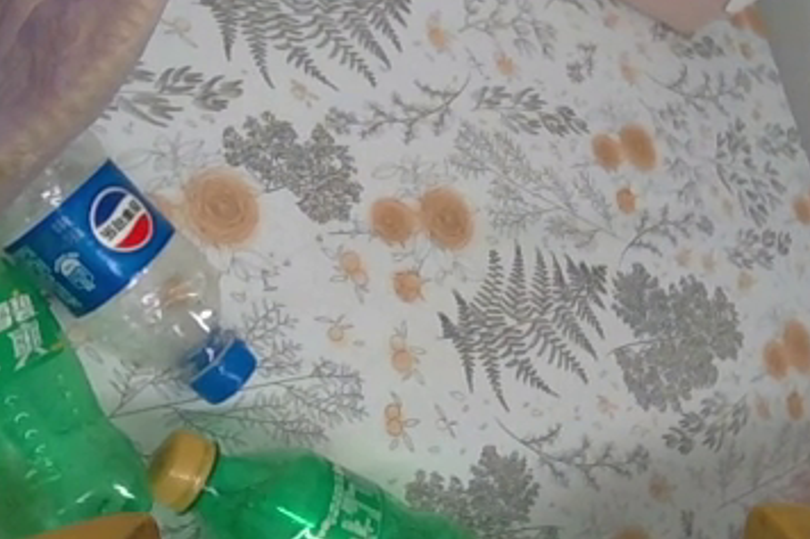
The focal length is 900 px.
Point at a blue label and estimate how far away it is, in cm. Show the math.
Pixel: (108, 233)
Endpoints: (46, 285), (143, 198)
Apparent size = √((143 − 46)² + (285 − 198)²) = 130 px
Actual size ≈ 5.1 cm
Depth = focal length × actual size / apparent size = 900 × 5.1 / 130 = 35.3 cm
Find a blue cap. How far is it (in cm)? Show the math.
Pixel: (224, 378)
Endpoints: (204, 396), (249, 351)
Apparent size = √((249 − 204)² + (396 − 351)²) = 64 px
Actual size ≈ 2.8 cm
Depth = focal length × actual size / apparent size = 900 × 2.8 / 64 = 39.4 cm
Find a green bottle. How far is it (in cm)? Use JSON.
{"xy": [303, 526], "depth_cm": 36.5}
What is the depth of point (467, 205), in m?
0.56
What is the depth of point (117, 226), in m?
0.36
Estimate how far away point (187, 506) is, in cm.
35.9
